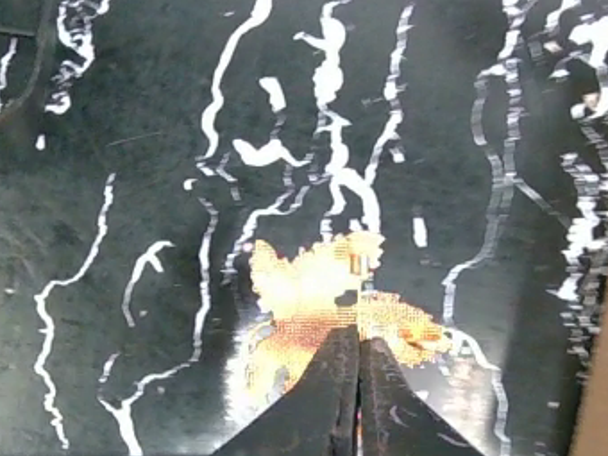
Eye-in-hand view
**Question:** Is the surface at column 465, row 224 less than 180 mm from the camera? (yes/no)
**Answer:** no

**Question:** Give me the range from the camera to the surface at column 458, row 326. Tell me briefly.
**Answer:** I'd say 246 mm.

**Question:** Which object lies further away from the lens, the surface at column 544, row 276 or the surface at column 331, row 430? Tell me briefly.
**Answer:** The surface at column 544, row 276 lies farther out.

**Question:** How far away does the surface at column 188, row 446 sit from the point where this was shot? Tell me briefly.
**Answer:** About 218 mm.

